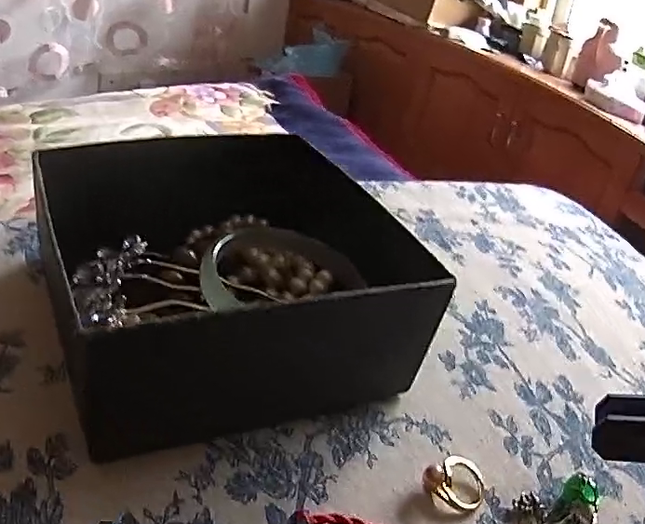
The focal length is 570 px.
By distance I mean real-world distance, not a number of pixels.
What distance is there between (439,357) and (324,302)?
0.10 metres

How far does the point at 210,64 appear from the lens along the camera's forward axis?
2.14m

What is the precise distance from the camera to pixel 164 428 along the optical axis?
0.17 meters

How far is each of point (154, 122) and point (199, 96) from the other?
230mm

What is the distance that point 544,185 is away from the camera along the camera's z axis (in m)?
1.47

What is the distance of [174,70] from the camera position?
2.08m

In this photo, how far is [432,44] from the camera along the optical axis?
5.545 feet

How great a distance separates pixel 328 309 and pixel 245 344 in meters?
0.03

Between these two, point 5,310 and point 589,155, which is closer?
point 5,310

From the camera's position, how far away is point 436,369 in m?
0.25

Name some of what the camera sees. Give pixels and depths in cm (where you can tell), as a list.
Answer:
- gold ring (454, 484)
- cluttered wooden cabinet (533, 107): 144.9 cm
- green-stoned brooch (572, 503): 18.6 cm
- black open box (254, 358): 17.0 cm

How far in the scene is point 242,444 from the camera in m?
0.19

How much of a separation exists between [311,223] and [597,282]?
0.725 ft

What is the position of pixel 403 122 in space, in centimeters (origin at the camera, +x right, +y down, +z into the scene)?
(27.6, -46.5, 185.2)

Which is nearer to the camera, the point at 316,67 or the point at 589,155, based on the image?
the point at 589,155

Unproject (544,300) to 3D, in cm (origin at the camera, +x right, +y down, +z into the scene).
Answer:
(13.3, 1.7, 32.5)

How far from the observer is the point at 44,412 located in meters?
0.18

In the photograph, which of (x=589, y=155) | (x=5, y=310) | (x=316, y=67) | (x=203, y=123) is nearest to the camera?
(x=5, y=310)
